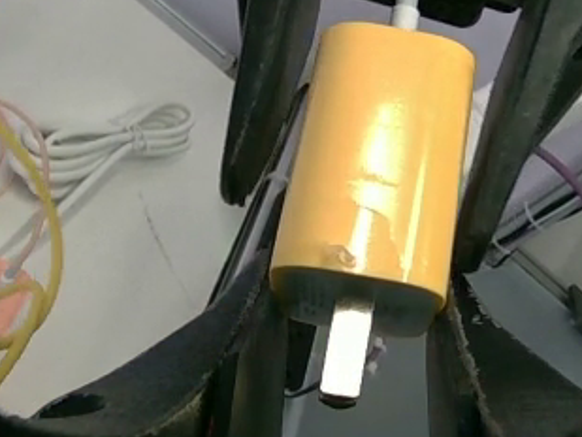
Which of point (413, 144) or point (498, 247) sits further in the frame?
point (498, 247)

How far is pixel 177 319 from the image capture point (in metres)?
0.55

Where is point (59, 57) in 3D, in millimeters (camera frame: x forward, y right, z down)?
(615, -183, -130)

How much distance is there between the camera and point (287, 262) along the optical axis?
0.352 feet

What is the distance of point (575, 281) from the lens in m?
1.02

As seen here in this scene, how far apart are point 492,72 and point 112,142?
1.408 ft

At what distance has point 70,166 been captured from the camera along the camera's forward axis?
1.807 feet

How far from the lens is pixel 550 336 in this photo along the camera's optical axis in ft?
2.92

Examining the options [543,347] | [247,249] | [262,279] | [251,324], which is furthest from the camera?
[543,347]

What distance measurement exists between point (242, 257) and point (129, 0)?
28.3 cm

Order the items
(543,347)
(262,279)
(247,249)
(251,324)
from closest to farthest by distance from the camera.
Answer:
(251,324) < (262,279) < (247,249) < (543,347)

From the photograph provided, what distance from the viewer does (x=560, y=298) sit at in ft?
3.17

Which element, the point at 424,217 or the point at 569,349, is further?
the point at 569,349

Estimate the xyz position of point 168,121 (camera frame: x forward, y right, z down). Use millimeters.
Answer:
(617, -98, -80)

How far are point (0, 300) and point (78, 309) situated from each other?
0.12m

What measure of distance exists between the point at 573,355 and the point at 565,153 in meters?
0.26

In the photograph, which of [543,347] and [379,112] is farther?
[543,347]

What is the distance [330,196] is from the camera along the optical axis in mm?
107

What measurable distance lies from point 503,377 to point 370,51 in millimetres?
56

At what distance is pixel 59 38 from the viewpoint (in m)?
0.63

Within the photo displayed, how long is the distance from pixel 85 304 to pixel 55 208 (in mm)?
70

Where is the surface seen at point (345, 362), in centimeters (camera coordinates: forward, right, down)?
(9.2, 0.7, 1.8)

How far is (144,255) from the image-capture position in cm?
55.9
